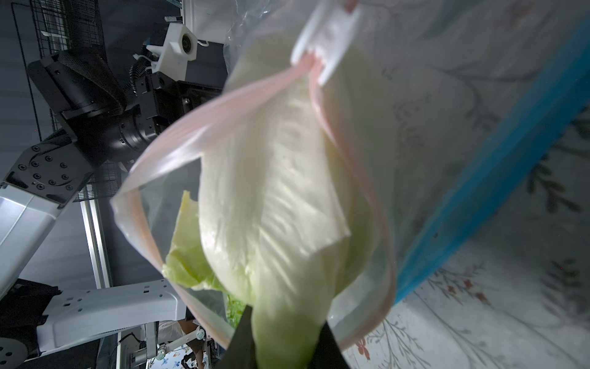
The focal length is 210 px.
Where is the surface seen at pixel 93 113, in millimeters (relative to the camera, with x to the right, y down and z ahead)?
(-227, -74, 243)

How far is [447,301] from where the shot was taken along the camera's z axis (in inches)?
4.64

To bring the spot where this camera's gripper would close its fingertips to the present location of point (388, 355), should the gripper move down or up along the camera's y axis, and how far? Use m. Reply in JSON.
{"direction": "down", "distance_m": 0.073}

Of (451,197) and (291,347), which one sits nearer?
(291,347)

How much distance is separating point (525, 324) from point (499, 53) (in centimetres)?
11.1

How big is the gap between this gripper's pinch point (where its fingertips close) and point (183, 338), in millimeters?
965

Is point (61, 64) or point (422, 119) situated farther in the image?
point (61, 64)

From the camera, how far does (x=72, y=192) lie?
0.252 metres

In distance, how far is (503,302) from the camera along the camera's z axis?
9.6cm

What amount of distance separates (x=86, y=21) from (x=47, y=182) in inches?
17.50

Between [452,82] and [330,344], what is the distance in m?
0.128

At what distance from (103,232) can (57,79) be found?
0.490 meters

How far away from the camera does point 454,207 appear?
0.365 ft

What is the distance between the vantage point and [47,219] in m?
0.249

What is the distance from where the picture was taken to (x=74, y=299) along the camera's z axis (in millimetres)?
336

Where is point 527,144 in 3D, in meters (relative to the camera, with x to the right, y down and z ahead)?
(0.101, -0.014, 0.086)

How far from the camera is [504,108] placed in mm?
91

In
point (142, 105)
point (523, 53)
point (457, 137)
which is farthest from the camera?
point (142, 105)

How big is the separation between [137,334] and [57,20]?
0.854 m

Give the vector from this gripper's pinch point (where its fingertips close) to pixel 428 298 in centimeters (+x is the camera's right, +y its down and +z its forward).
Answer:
(8.7, 1.6, 3.2)

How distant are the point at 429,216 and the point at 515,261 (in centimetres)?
3.8

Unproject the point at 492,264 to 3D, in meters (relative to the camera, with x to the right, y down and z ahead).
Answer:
(0.099, 0.037, 0.099)

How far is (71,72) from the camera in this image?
0.224m

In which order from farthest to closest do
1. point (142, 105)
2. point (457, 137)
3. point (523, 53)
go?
point (142, 105), point (457, 137), point (523, 53)

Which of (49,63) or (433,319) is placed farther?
(49,63)

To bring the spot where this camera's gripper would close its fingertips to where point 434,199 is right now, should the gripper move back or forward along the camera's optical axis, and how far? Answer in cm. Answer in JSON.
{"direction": "forward", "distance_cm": 2.5}

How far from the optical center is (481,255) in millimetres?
102
